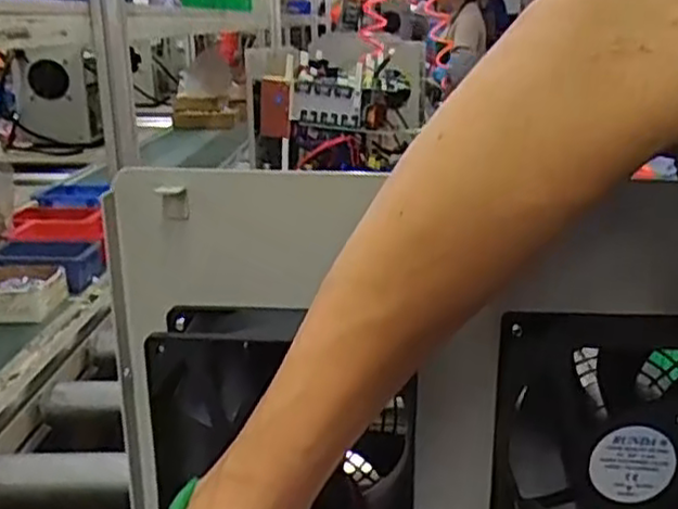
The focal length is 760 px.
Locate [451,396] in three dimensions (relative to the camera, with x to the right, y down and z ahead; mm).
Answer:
(60, 75, 398)

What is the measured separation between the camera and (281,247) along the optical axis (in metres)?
0.36

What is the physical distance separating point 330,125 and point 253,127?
17.5cm

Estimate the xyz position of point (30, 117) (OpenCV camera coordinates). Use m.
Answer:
(-0.821, -0.367, 2.134)

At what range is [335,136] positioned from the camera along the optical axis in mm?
1647

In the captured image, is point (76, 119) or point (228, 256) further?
point (76, 119)

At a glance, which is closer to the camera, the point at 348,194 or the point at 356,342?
the point at 356,342

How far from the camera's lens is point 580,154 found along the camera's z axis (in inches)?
10.02

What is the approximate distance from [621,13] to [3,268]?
100.0 cm

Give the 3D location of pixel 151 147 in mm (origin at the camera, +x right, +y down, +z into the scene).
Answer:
(-596, -344, 2510)

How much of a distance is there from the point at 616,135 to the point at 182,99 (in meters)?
2.48

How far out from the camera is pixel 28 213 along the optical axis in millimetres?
1328

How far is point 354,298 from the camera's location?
27.4cm

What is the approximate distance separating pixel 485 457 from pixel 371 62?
1.35 meters

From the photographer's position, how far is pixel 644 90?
0.25 meters

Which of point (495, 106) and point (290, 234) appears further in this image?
point (290, 234)

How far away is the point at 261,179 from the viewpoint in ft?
1.15

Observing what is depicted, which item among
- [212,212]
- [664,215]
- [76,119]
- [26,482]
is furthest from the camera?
[76,119]

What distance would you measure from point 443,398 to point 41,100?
6.527 feet

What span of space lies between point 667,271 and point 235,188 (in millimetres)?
204

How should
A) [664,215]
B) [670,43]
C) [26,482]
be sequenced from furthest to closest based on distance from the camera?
[26,482], [664,215], [670,43]

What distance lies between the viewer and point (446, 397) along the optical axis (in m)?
0.40

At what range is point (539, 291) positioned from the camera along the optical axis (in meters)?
0.35
